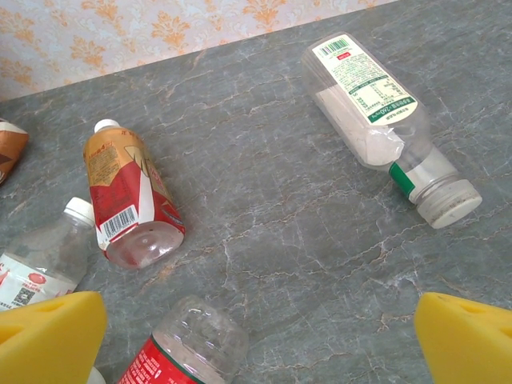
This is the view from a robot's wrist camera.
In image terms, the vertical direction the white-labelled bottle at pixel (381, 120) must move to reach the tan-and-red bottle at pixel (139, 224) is down.
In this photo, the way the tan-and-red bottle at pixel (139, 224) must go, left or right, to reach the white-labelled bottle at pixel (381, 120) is right.
